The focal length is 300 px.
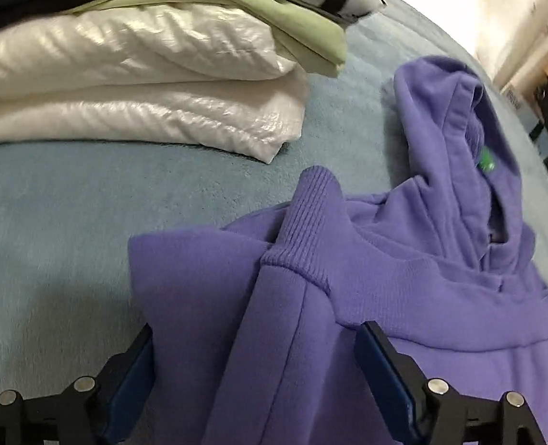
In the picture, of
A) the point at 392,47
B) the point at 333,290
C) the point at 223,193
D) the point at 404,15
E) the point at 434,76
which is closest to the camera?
the point at 333,290

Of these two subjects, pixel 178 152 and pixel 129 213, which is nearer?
pixel 129 213

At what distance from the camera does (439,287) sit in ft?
0.484

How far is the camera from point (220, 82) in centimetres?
14.5

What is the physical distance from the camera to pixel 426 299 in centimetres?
14.1

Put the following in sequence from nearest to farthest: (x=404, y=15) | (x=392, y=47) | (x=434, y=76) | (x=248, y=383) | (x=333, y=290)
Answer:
1. (x=248, y=383)
2. (x=333, y=290)
3. (x=434, y=76)
4. (x=392, y=47)
5. (x=404, y=15)

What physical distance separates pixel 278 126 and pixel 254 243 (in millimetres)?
88

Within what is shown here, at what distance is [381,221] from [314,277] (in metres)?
0.091

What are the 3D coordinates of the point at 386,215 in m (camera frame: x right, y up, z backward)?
(0.072, 0.005, -0.180)

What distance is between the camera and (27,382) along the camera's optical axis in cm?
7.8

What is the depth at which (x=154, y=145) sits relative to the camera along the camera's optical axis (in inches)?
6.26

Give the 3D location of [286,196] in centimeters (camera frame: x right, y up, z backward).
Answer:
(0.7, 1.5, -17.3)

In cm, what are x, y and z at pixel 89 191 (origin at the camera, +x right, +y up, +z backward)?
(-9.4, 1.8, -13.2)

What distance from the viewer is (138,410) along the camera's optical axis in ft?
0.237

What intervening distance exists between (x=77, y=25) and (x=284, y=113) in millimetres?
127

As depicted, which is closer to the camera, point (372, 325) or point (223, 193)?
point (372, 325)

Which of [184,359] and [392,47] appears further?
[392,47]

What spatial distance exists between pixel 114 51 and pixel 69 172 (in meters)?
0.070

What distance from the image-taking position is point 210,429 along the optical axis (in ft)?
0.257

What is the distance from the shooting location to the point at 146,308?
3.96 inches

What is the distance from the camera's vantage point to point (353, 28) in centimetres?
36.6

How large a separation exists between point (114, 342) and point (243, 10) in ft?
0.519

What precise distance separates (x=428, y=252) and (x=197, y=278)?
14.8 cm
